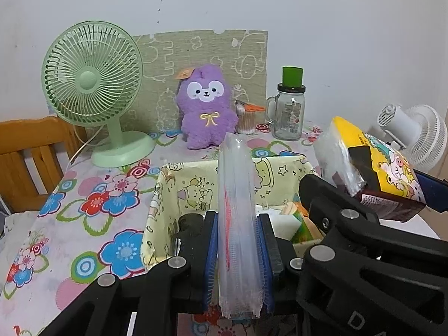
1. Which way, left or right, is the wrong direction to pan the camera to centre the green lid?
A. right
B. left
B. left
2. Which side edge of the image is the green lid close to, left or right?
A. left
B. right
B. right
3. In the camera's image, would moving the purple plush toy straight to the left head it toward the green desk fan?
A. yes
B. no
A. yes
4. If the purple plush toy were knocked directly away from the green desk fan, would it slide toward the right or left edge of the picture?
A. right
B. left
A. right
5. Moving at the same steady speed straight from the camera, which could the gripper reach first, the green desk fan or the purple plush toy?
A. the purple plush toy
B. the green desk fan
B. the green desk fan
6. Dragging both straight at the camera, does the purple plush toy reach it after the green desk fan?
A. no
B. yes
B. yes
